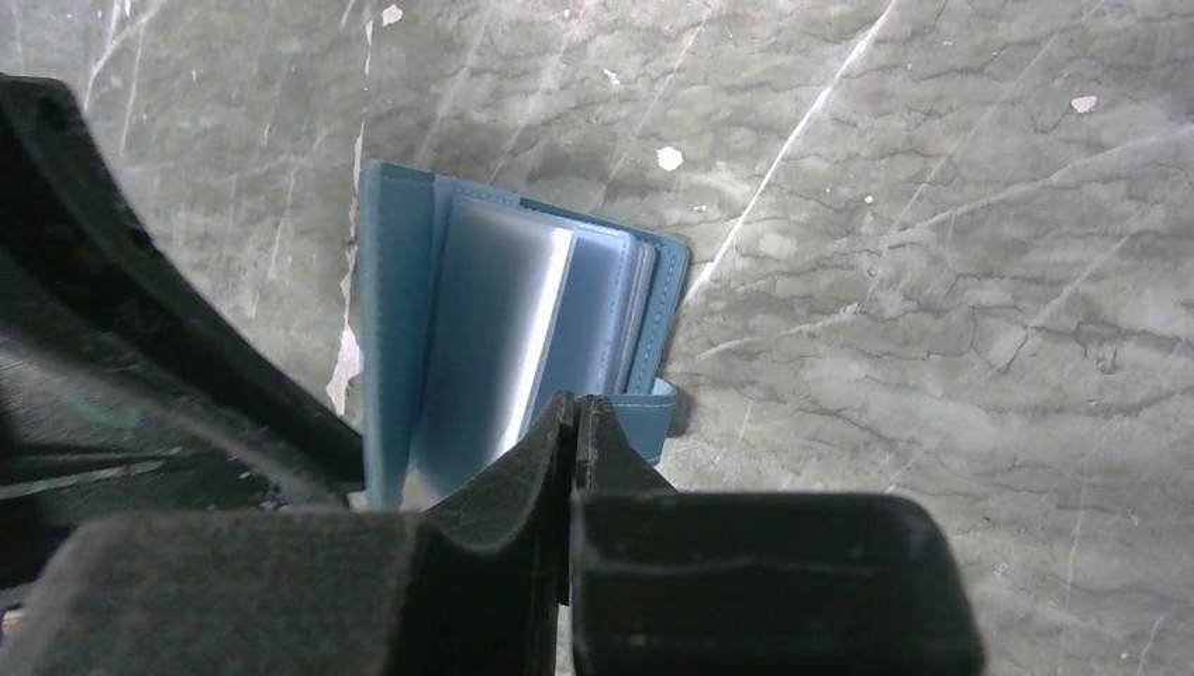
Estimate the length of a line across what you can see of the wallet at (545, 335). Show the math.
Real span ≈ 8.5 cm
Edge pixels: (362, 335), (668, 335)
Apparent span = 668 - 362 = 306 px
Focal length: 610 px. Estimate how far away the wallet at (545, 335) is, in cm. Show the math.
Depth = focal length * real span / apparent span = 610 * 8.5 / 306 = 16.9 cm
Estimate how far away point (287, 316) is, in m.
0.248
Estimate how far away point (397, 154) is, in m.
0.214
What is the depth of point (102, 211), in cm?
14.1
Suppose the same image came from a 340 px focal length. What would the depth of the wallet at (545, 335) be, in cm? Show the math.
Depth = focal length * real span / apparent span = 340 * 8.5 / 306 = 9.4 cm
